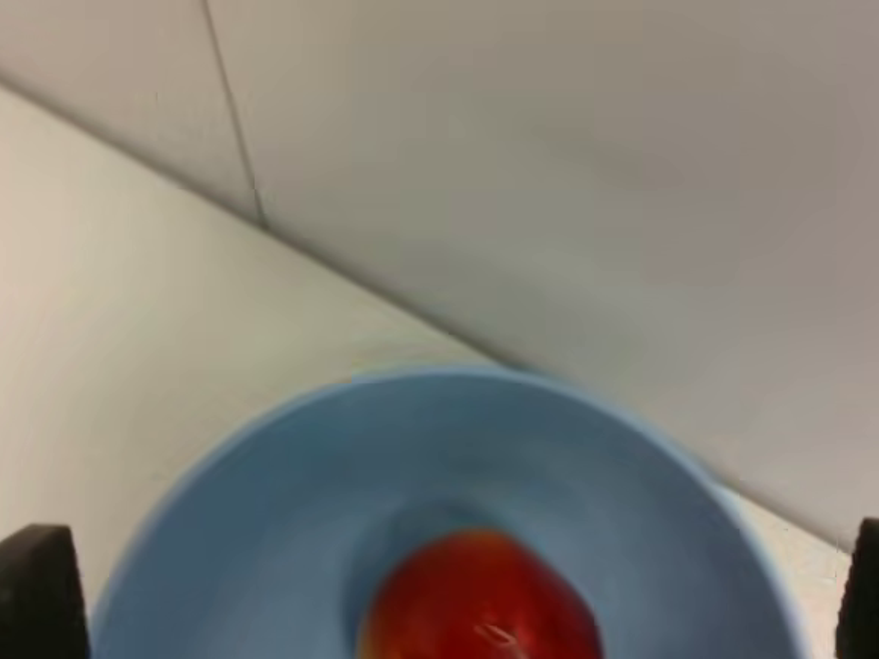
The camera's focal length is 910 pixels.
Input: Which is closer, the bowl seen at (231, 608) or the apple, to the gripper fingertips?
Output: apple
